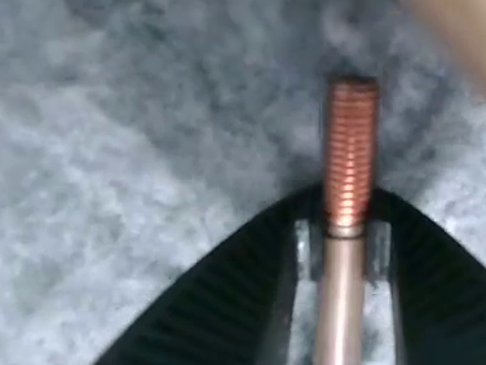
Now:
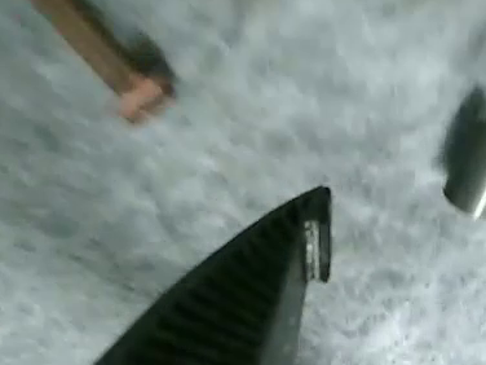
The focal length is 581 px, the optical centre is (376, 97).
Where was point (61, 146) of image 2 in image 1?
out of view
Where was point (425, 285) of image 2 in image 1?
out of view
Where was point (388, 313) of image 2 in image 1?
out of view
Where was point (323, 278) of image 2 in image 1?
on the gripper
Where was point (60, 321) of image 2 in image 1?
out of view
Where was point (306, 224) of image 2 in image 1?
on the gripper
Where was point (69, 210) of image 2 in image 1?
out of view
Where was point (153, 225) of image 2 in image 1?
out of view
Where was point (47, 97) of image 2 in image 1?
out of view
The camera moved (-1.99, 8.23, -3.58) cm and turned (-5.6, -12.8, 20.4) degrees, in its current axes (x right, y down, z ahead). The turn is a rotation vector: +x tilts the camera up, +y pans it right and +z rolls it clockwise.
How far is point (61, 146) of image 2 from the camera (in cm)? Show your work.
Match in image 1: out of view, so can't triangulate
Depth by eye ≈ 17.9 cm
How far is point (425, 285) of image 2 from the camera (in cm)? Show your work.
Match in image 1: out of view, so can't triangulate
Depth by eye ≈ 19.6 cm
